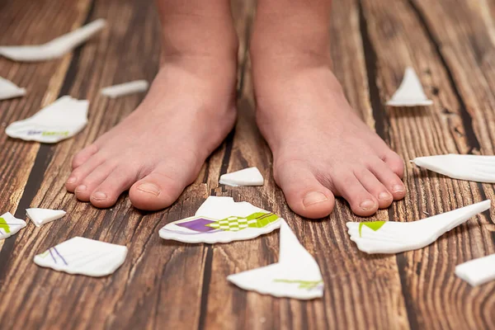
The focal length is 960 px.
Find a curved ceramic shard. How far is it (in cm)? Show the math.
Pixel: (409, 231)
Opposite edges: (356, 242), (488, 208)
Size in pixels = sqrt((488 - 356)^2 + (242 - 208)^2) = 136 px
Physical size ≈ 7.5 cm
Distance from the camera = focal length * physical size / size in pixels = 960 * 7.5 / 136 = 52.9 cm
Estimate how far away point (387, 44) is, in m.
0.773
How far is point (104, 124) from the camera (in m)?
0.658
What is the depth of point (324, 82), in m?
0.614
